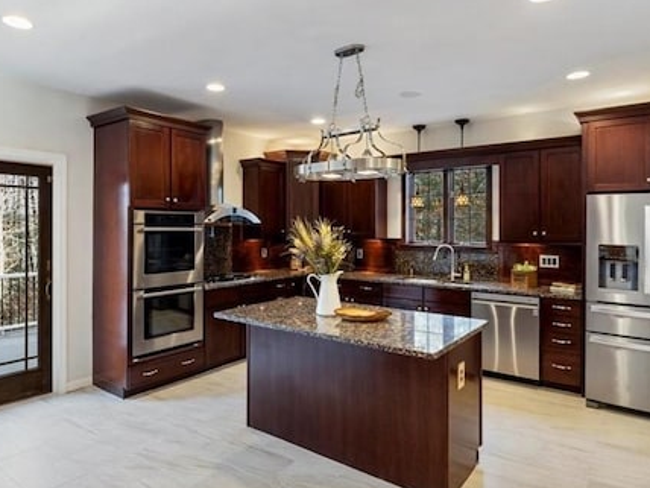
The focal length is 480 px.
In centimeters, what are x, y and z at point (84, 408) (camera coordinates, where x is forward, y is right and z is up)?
(387, -202, -137)

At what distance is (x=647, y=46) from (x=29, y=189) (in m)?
4.90

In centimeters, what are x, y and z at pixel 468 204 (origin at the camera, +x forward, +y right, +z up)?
(548, 160, 44)

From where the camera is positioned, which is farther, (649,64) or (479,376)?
(649,64)

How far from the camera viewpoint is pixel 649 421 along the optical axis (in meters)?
3.91

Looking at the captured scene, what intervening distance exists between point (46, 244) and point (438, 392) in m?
3.54

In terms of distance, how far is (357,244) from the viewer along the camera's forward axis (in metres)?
6.48

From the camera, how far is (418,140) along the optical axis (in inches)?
236

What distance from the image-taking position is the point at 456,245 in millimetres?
5571

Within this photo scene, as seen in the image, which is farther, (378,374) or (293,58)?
(293,58)

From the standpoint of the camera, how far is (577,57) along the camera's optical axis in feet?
11.7

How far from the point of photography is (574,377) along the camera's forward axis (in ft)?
14.6

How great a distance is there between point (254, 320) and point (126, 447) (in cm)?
128

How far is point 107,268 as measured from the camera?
426 centimetres

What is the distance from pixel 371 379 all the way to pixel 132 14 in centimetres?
259

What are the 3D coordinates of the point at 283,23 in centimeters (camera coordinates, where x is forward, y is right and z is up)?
(288, -26, 133)

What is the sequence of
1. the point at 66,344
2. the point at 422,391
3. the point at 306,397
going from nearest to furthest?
the point at 422,391, the point at 306,397, the point at 66,344

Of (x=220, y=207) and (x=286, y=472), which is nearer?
(x=286, y=472)

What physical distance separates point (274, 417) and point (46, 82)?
3.32 m

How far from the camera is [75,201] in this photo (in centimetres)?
425

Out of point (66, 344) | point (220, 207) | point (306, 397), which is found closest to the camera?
point (306, 397)

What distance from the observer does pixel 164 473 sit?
2.87m

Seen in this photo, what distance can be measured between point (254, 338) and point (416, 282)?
2316 millimetres
